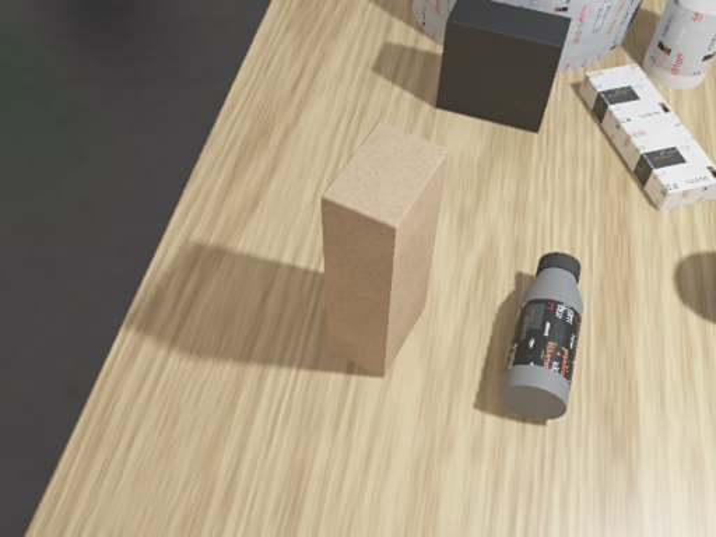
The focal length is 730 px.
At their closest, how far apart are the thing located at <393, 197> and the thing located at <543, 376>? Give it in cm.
6.3 cm
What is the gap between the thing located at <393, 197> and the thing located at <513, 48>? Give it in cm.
19.8 cm
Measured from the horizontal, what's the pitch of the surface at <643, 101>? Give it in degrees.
0 deg
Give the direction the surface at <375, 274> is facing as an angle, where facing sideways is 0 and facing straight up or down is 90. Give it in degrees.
0 deg
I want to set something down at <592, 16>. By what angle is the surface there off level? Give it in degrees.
87 deg
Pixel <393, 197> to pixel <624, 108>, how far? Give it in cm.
33.6 cm
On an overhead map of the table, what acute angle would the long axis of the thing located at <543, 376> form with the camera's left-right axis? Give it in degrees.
72 deg
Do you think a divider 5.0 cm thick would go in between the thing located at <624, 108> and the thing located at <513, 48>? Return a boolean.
false
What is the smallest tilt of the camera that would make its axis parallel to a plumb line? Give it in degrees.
36 deg
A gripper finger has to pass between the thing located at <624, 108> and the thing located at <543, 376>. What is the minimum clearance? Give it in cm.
11.0 cm
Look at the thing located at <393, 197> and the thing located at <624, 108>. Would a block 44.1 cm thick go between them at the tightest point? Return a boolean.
false
